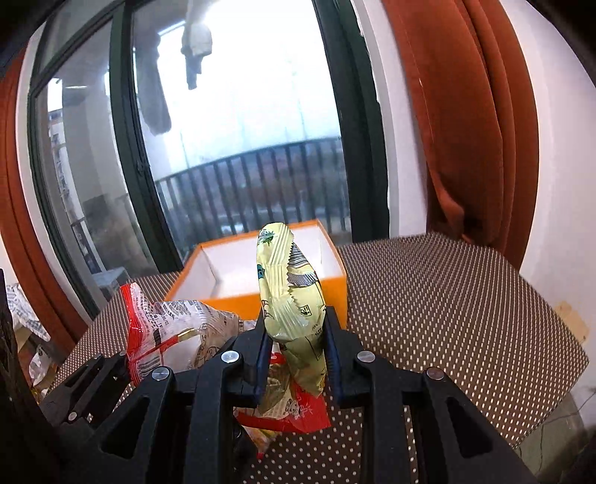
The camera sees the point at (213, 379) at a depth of 6.4 cm.
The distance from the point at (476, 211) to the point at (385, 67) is 45.6 cm.
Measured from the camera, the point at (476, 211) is 44.9 cm away.
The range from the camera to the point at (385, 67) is 43.3 cm.
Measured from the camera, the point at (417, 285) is 43.1 cm away.
